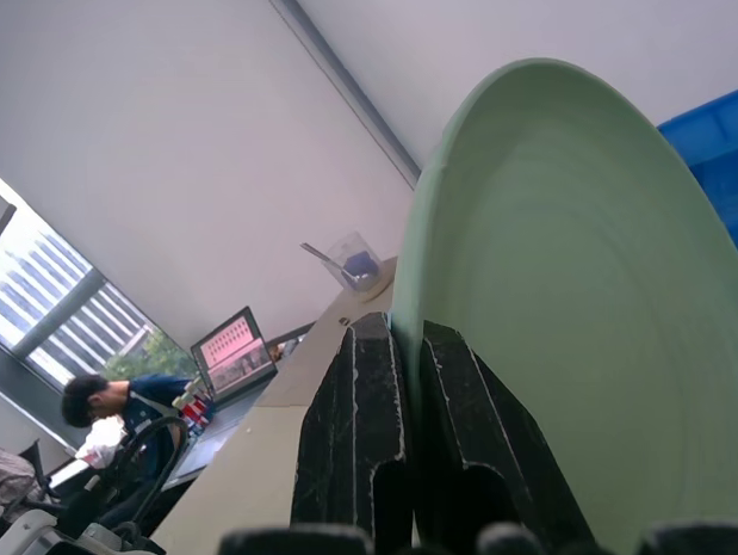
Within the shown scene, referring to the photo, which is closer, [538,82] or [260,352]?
[538,82]

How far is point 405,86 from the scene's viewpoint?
0.901m

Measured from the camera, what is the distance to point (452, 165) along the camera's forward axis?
11.3 cm

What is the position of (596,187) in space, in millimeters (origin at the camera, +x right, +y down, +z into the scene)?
(81, -32, 168)

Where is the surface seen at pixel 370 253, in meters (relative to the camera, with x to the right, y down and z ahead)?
(0.002, -0.044, 0.866)

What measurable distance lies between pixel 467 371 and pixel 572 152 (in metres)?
0.118

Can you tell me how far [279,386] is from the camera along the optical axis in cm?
83.1

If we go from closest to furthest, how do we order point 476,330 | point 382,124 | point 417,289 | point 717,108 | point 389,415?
point 389,415 → point 417,289 → point 476,330 → point 717,108 → point 382,124

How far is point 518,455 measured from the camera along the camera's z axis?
6.2 centimetres

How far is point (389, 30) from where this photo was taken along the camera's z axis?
842 millimetres

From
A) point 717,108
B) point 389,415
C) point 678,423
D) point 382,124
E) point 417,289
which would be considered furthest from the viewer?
point 382,124

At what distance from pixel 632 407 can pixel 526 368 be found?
52 mm

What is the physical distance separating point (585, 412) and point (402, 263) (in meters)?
0.091

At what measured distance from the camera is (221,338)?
1.255m

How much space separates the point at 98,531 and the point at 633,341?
0.286 m

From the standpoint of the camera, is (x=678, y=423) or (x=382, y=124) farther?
(x=382, y=124)

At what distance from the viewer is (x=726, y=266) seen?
18.8 centimetres

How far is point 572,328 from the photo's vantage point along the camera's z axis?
15.0 cm

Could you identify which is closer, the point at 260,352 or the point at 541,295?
the point at 541,295

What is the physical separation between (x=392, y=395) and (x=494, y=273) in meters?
0.077

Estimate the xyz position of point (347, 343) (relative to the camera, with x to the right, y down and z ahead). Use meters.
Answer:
(-0.004, 0.011, 0.081)

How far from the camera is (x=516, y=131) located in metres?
0.145

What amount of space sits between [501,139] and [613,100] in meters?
0.054
